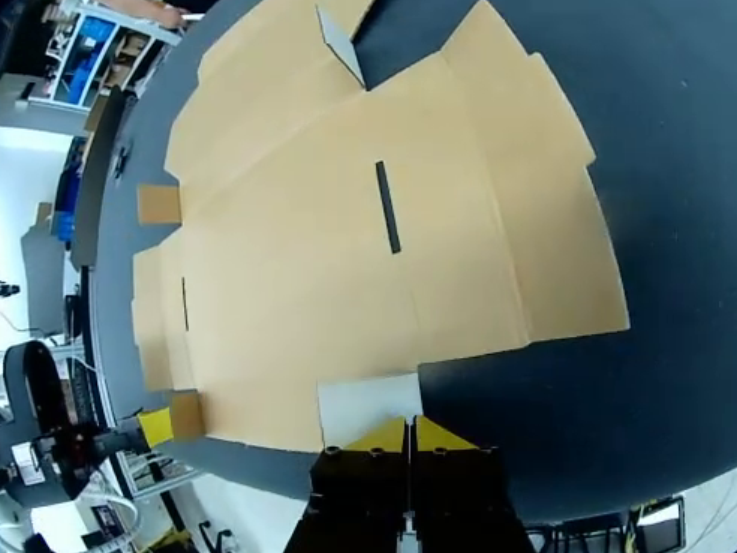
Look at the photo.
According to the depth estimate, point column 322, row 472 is 0.07m from the camera.
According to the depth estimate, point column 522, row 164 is 0.11m from the camera.
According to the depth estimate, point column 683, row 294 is 0.07m from the camera.
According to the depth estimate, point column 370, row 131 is 0.14m from the camera.
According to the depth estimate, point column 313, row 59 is 0.17m from the camera.
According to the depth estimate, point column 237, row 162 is 0.20m from the camera.
